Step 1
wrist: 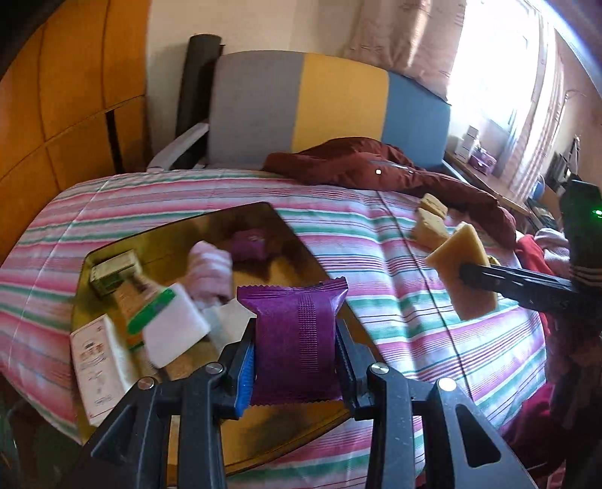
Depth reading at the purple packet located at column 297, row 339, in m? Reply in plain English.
That's 0.098 m.
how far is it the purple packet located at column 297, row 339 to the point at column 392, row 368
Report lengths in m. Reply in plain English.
About 0.043 m, straight-line.
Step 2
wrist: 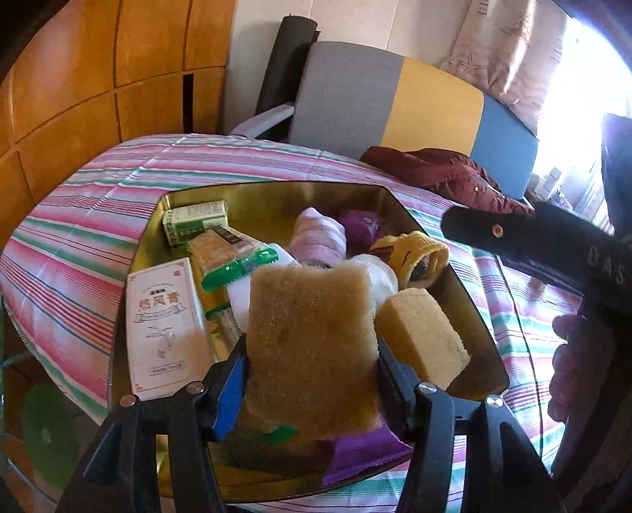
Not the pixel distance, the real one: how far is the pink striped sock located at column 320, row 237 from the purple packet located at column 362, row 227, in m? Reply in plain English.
Close to 0.067 m.
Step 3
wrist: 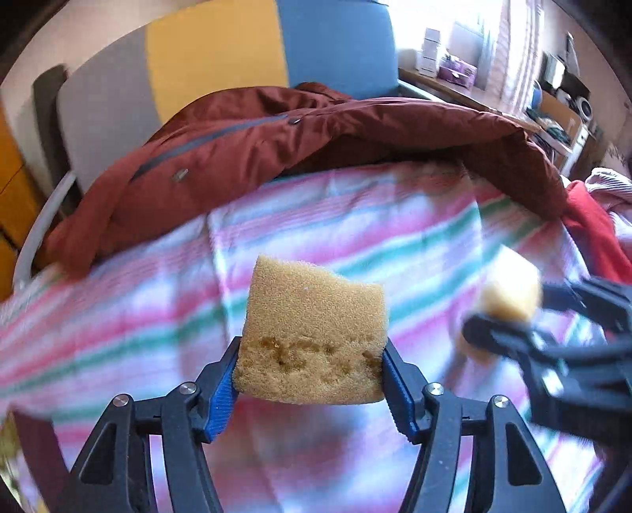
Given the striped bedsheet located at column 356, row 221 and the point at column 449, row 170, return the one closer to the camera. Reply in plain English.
The striped bedsheet located at column 356, row 221 is closer to the camera.
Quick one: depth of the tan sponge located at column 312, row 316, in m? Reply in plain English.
Around 0.091 m.
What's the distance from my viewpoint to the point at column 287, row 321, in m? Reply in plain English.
0.090 m from the camera.
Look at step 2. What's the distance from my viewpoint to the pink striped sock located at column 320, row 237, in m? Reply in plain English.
The depth is 0.221 m.
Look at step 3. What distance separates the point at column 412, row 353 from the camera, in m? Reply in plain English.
Estimated at 0.137 m.
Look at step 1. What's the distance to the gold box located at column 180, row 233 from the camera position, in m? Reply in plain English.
About 0.284 m from the camera.
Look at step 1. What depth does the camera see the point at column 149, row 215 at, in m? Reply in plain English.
About 0.350 m.
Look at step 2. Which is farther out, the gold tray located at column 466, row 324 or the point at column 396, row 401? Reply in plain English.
The gold tray located at column 466, row 324 is deeper.
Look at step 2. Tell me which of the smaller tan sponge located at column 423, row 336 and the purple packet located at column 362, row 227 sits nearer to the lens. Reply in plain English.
The smaller tan sponge, I think.
